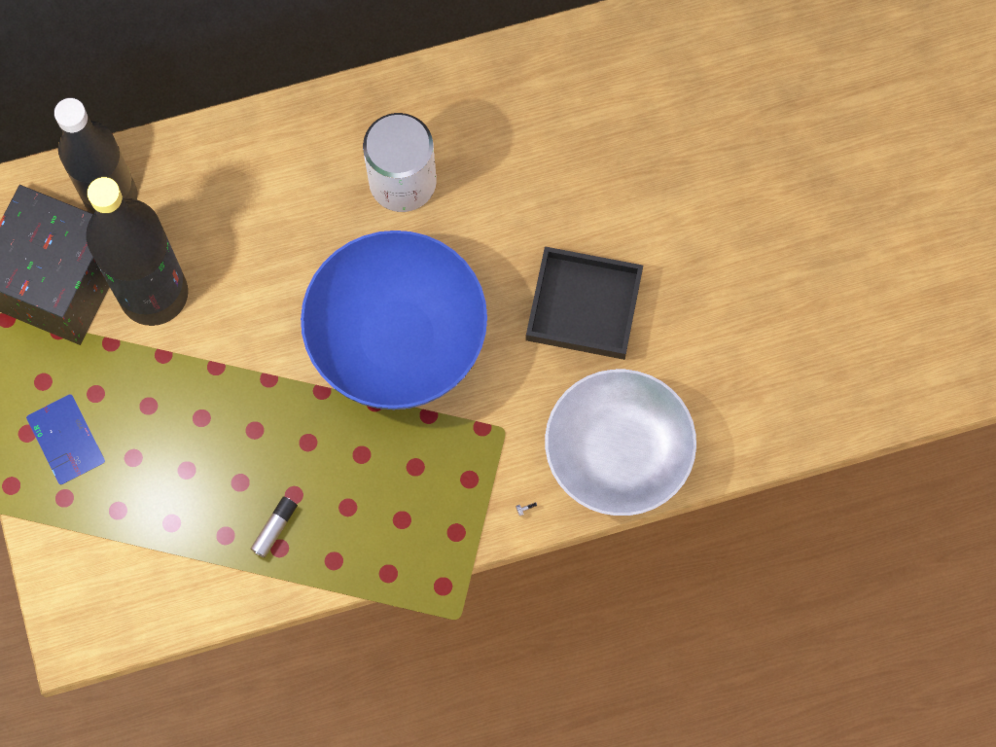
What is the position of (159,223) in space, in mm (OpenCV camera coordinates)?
(-340, -151, 2193)

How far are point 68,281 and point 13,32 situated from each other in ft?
1.023

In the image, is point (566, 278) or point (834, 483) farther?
point (834, 483)

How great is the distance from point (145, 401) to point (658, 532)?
99.8cm

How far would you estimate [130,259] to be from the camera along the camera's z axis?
2.173 metres

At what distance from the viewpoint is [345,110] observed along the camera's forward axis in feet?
7.972

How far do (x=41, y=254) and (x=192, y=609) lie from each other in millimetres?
402

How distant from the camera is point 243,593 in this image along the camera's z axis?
2.277 meters

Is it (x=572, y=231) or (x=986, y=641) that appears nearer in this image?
(x=572, y=231)

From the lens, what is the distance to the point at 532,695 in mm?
3040

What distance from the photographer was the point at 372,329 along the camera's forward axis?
235.4 centimetres

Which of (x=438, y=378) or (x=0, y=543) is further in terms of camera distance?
(x=0, y=543)

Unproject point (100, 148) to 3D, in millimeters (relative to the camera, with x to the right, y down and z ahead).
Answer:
(-408, -231, 2246)

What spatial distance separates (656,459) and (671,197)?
297 mm

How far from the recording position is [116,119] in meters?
2.664

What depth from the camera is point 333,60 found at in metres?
2.685

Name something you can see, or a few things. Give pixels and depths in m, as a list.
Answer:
- box (49, 266): 2.275 m
- bottle (89, 152): 2.238 m

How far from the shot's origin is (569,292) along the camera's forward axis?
7.759 feet
